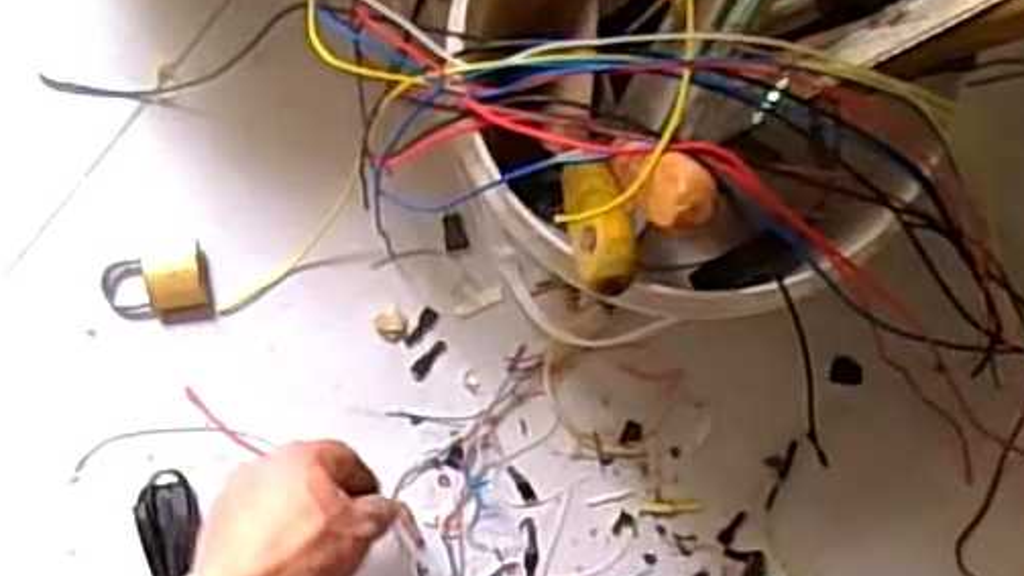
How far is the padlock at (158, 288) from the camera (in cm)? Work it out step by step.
Endpoints: (99, 285), (213, 285)
True span: about 6.5 cm
Apparent span = 213 - 99 = 114 px
Focal length: about 1190 px
Depth = focal length * true span / apparent span = 1190 * 6.5 / 114 = 67.9 cm
